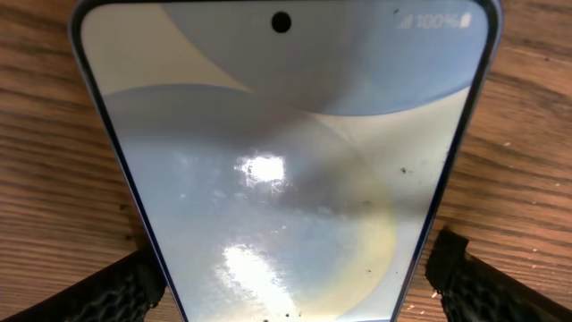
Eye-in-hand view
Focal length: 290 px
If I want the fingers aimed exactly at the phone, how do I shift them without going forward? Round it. right 0 centimetres / up 6 centimetres
